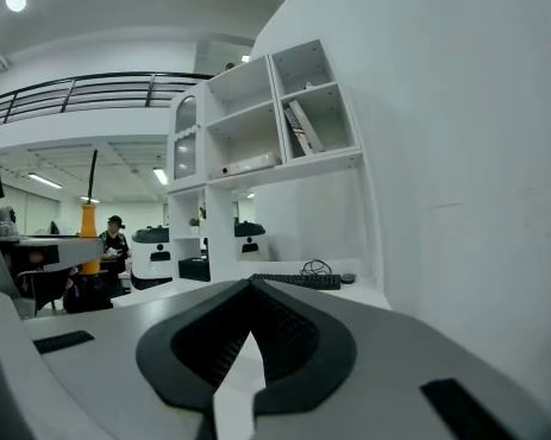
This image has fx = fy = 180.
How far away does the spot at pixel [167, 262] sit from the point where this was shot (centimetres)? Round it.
Looks like 130 cm.
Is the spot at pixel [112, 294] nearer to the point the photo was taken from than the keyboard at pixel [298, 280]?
No.
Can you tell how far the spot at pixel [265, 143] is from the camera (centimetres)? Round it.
About 95 cm.
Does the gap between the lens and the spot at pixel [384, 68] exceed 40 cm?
Yes.
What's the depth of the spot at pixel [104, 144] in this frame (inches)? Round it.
It's roughly 75 in from the lens.
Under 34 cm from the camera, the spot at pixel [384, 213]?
No.
